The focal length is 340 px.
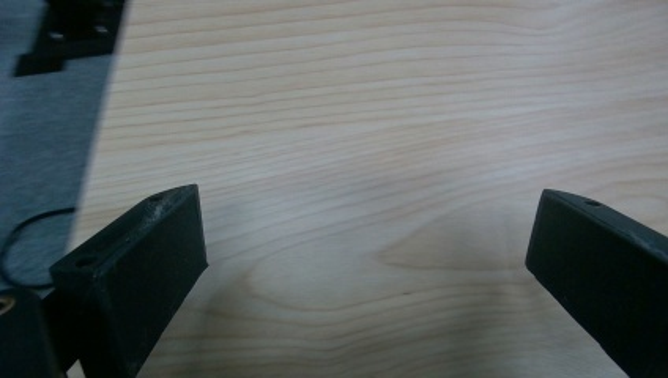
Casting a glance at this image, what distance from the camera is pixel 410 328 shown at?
0.100 meters

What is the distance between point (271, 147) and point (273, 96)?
2.6cm

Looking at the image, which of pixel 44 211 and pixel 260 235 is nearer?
pixel 260 235

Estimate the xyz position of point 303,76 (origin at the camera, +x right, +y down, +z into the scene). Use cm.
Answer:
(-1.3, -4.9, 14.9)

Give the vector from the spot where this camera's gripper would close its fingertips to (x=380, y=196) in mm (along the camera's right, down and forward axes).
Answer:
(7, -5, 7)

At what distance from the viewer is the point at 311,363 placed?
0.318ft

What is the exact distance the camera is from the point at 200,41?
0.528 feet

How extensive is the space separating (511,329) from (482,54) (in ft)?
0.382

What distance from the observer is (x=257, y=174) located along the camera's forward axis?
12.6 cm

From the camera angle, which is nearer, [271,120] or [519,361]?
[519,361]

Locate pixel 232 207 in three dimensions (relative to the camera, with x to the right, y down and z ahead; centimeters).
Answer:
(-3.6, 0.6, 12.0)

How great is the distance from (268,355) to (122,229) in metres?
0.056

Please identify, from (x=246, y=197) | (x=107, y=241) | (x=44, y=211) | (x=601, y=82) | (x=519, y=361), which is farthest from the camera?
(x=44, y=211)

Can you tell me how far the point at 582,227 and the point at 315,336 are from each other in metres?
0.073

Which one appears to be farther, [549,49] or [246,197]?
[549,49]

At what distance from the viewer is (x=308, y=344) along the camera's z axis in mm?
99

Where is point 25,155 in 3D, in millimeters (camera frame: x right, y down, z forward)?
(-707, -79, 779)

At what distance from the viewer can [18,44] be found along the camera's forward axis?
91.0 cm

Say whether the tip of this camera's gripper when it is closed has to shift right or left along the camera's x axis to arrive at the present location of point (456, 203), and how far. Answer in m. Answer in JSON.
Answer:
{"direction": "right", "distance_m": 0.033}

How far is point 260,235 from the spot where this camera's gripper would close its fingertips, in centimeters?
3.5

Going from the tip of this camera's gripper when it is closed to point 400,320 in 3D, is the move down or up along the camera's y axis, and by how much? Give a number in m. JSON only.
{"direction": "down", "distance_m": 0.032}

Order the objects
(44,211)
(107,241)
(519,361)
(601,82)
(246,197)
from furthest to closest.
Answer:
(44,211), (601,82), (246,197), (519,361), (107,241)

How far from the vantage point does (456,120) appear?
135mm

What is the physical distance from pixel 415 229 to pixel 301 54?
0.312 ft

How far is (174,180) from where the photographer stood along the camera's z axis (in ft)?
0.412

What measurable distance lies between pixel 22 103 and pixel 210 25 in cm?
101.4

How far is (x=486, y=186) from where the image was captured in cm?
12.1
